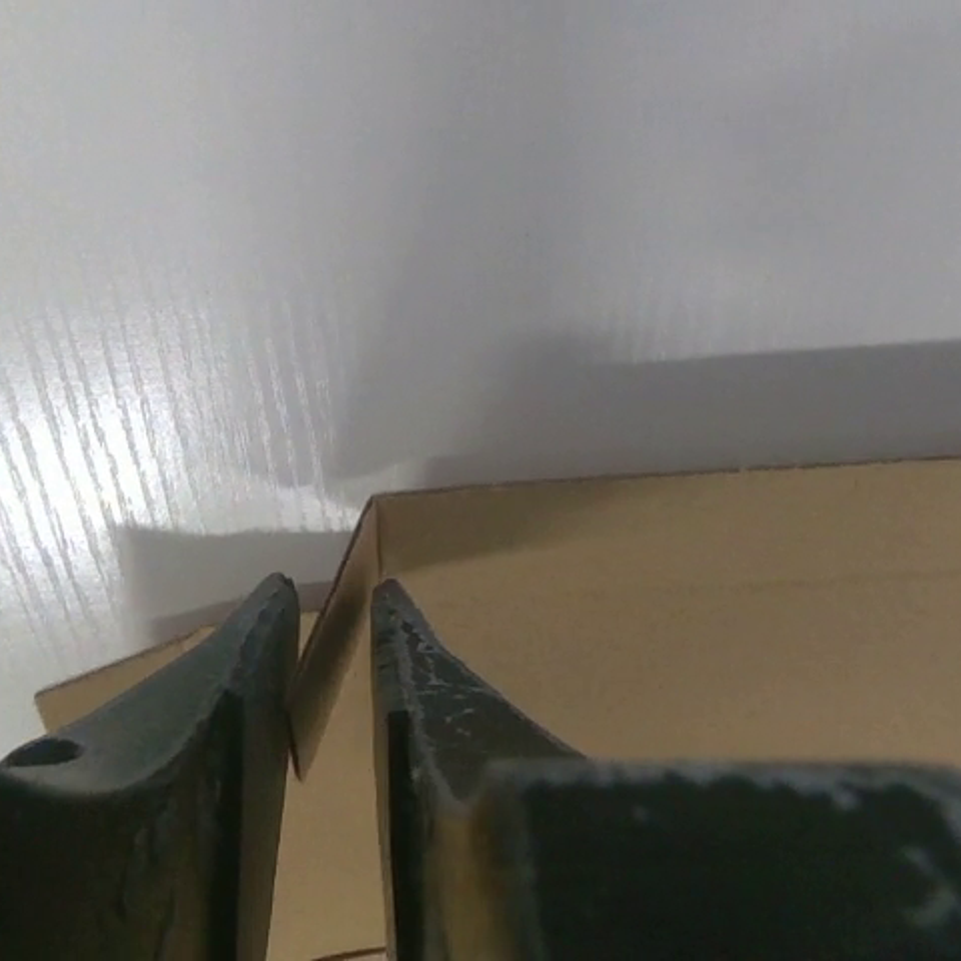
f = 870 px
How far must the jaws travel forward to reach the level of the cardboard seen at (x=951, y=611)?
That'd be 13 millimetres.
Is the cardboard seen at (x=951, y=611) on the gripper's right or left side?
Right, as far as I can tell.
